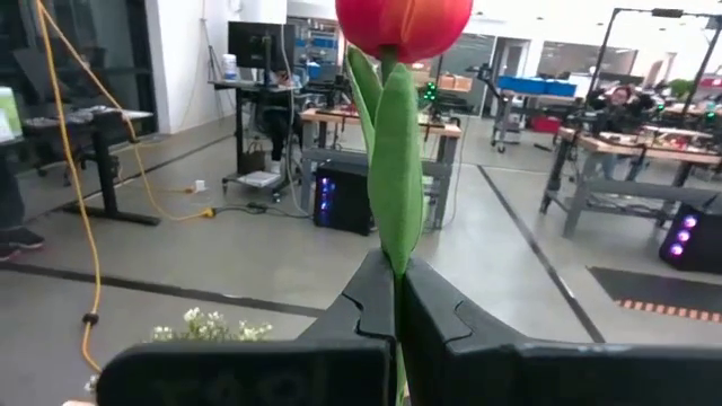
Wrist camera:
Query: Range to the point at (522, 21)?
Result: approx. 483.1 centimeters
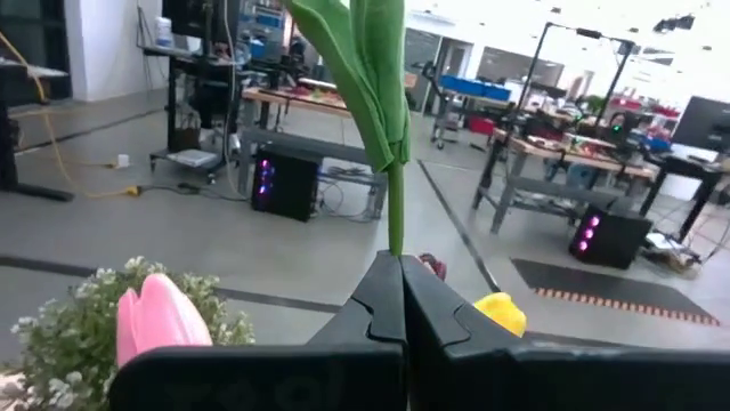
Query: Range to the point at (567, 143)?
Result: approx. 332.1 centimeters
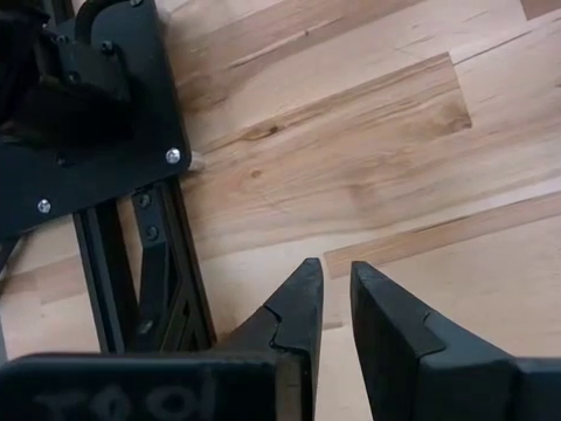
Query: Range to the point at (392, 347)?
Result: approx. 6.9 centimeters
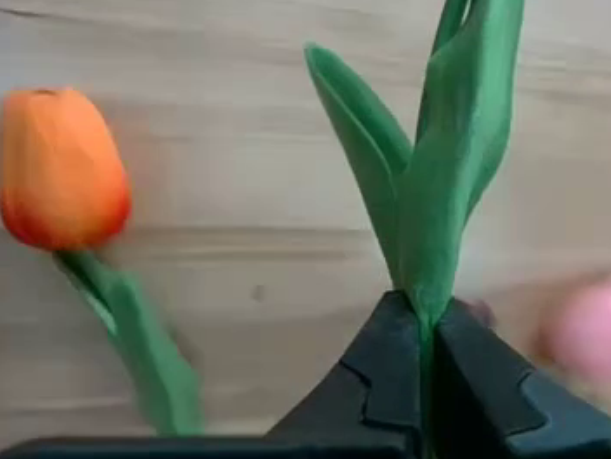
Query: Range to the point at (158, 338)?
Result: approx. 19.1 centimeters
